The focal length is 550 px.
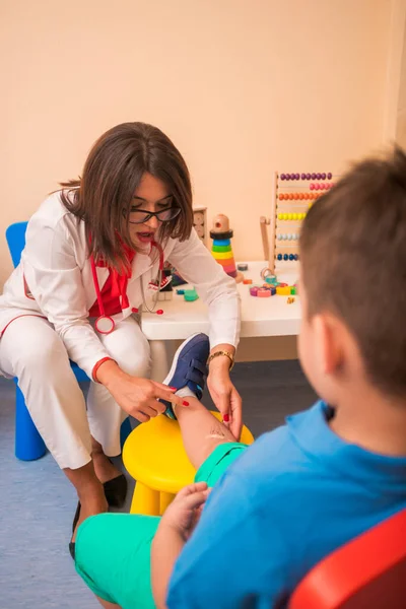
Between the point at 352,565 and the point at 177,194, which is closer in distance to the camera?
the point at 352,565

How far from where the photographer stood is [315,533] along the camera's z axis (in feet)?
1.66

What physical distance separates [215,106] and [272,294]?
69 centimetres

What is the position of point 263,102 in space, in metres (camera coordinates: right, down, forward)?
(0.21, -0.70, 1.88)

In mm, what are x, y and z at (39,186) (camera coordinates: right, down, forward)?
(-575, -415, 1916)

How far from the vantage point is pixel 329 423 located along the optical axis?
572 mm

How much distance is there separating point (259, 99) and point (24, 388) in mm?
1242

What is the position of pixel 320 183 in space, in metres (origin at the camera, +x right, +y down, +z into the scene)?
(0.42, -0.43, 1.95)

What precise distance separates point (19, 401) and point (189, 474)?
77 cm

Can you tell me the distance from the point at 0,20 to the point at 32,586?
1.65 meters

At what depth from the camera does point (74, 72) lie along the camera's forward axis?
1.81m

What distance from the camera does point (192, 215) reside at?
51.8 inches

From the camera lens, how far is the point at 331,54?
6.04ft

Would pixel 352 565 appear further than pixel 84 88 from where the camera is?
No

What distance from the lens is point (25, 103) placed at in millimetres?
1827

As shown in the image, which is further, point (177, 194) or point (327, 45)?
point (327, 45)

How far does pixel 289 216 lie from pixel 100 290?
0.73m

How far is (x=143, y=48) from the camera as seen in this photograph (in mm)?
1796

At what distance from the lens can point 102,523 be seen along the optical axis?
2.78ft

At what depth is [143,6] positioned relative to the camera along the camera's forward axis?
1.76 metres

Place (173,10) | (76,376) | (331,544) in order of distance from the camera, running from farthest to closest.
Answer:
(173,10)
(76,376)
(331,544)

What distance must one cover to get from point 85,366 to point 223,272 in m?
0.48

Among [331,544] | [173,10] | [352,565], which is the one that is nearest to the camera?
[352,565]
